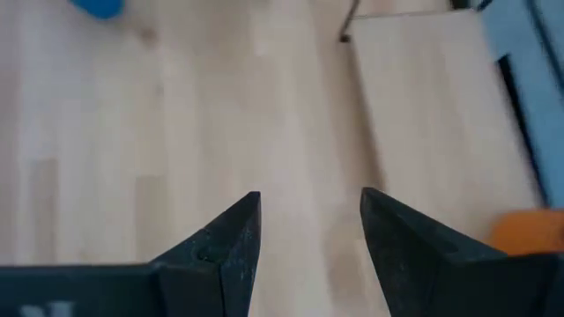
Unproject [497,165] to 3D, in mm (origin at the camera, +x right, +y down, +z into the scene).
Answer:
(282, 8, 371)

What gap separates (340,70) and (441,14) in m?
0.166

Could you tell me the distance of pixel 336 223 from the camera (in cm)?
38.5

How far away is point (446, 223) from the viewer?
0.349m

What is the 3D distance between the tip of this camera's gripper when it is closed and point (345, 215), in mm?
295

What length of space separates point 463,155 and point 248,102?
0.979 ft

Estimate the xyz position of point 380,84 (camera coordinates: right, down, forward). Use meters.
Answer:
(0.132, -0.102, 0.384)

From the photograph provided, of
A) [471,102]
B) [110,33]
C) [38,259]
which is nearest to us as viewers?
[38,259]

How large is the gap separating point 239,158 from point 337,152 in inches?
5.47

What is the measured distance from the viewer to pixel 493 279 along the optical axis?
4.8cm

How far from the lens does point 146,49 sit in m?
0.419

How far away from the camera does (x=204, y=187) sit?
1.250ft

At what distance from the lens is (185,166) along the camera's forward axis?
38.5 cm

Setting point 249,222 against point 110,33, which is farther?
point 110,33

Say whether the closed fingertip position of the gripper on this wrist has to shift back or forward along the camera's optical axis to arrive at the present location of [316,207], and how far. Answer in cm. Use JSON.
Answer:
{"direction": "forward", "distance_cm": 27.9}

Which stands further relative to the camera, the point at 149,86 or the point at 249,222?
the point at 149,86

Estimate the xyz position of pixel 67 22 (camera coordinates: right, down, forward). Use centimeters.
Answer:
(-31.8, -20.4, 41.9)

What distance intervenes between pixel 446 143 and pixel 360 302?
23.5 cm

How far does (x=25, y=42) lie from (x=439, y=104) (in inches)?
23.15

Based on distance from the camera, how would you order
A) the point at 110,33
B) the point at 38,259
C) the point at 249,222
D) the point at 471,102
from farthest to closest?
1. the point at 110,33
2. the point at 471,102
3. the point at 38,259
4. the point at 249,222

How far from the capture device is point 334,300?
0.363 m

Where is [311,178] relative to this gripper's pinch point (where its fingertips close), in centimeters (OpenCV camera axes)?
(3.0, 0.7, 28.7)

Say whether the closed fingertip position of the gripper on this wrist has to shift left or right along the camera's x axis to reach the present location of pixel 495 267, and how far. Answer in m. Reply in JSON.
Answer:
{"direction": "right", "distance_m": 0.026}

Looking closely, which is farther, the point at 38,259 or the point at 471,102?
the point at 471,102

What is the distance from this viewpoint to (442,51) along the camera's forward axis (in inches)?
15.82

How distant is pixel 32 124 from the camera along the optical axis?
38.1 cm

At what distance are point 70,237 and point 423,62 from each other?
0.518m
